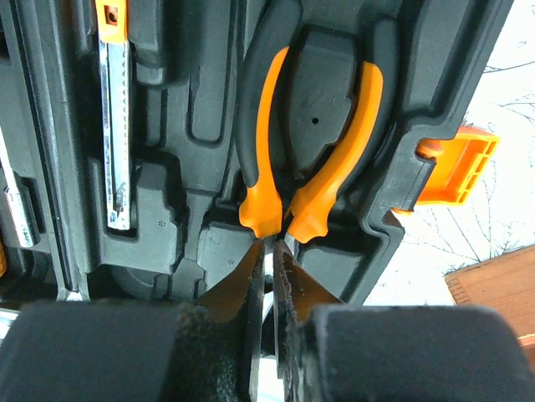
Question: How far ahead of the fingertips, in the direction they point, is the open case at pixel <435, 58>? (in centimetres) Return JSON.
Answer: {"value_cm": 2.6}

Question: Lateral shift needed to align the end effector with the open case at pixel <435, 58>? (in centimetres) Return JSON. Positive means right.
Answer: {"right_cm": 5.6}

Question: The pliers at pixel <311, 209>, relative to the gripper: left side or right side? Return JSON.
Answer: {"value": "right"}

